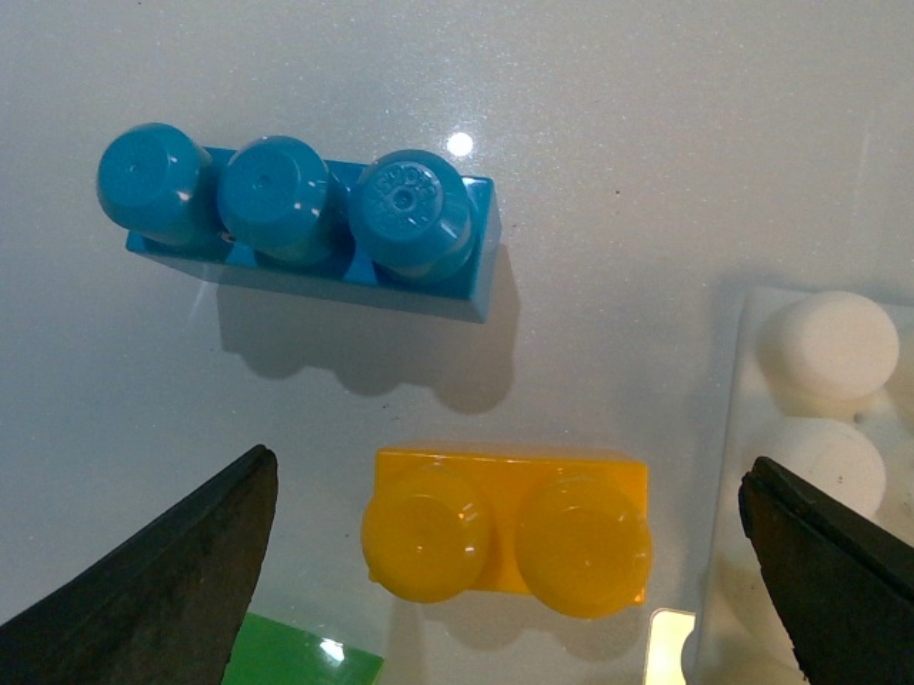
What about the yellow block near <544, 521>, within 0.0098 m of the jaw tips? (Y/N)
N
